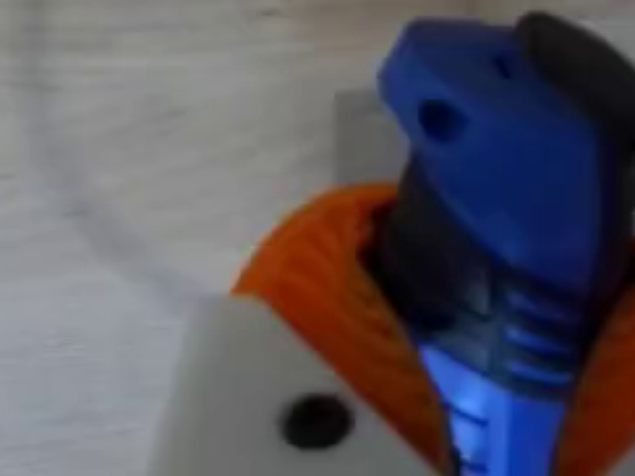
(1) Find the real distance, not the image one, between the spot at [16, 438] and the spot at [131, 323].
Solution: 1.8 inches.
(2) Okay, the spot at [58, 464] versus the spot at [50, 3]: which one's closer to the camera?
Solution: The spot at [50, 3].
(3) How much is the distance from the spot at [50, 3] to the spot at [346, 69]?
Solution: 2.7 inches.
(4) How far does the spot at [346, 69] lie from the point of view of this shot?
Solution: 9.0 inches.
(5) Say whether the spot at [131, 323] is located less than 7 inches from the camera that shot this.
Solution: Nope.
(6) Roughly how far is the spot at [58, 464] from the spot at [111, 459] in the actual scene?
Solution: 0.5 inches.
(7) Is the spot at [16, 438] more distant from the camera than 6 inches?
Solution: Yep.
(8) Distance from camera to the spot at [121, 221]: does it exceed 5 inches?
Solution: Yep.
